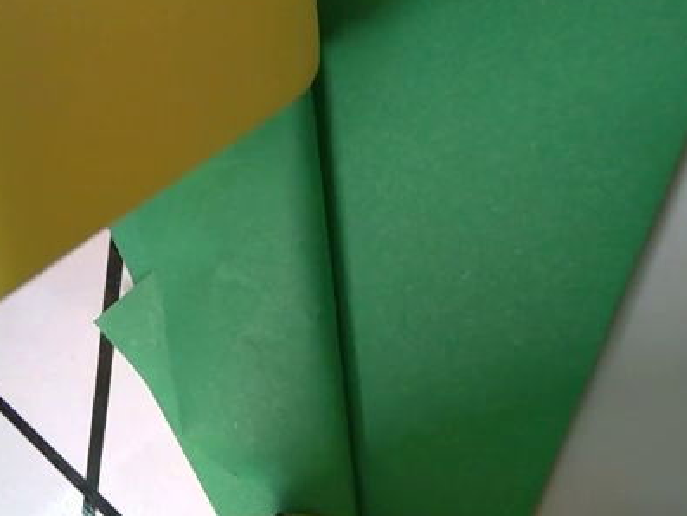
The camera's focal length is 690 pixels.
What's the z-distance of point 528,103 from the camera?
around 63 millimetres

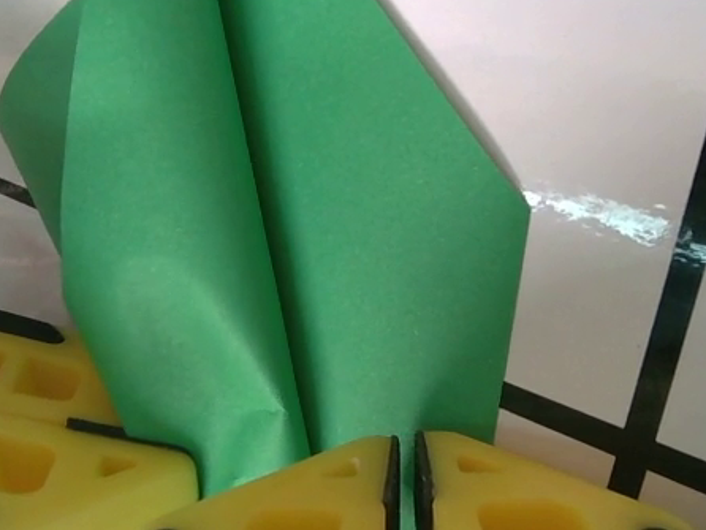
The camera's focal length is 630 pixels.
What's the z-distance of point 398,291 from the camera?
around 94 millimetres

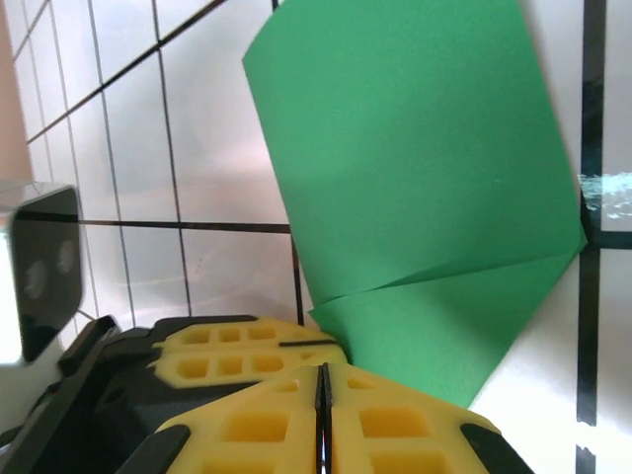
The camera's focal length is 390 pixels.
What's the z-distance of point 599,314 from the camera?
around 88 millimetres

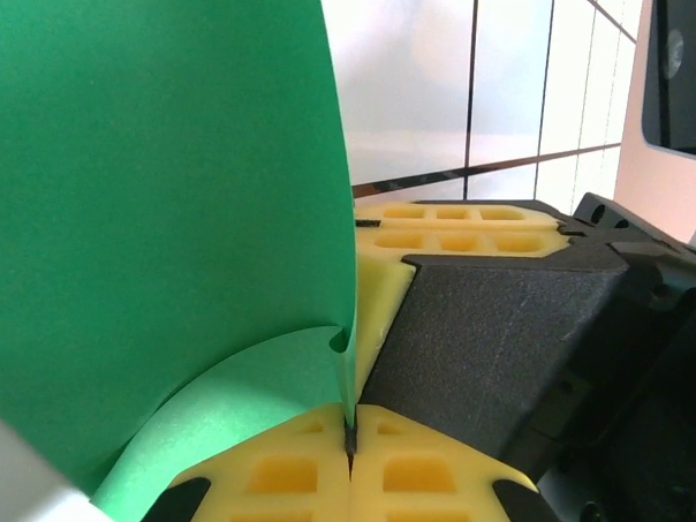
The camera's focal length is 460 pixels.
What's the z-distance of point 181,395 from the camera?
around 96 millimetres

